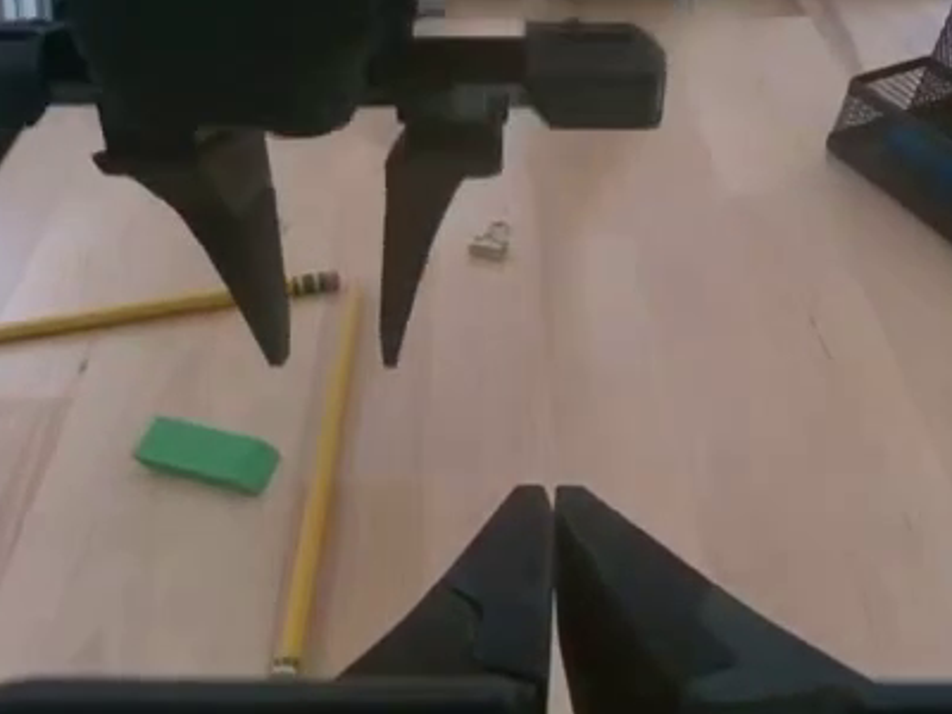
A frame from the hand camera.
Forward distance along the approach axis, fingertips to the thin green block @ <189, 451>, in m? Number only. 0.16
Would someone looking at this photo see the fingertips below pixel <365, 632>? no
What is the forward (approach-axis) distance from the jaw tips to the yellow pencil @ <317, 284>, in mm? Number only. 240
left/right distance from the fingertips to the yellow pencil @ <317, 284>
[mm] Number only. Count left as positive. 83
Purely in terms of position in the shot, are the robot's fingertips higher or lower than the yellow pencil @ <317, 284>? lower
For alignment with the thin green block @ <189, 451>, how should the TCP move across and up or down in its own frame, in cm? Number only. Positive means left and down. (12, 6)
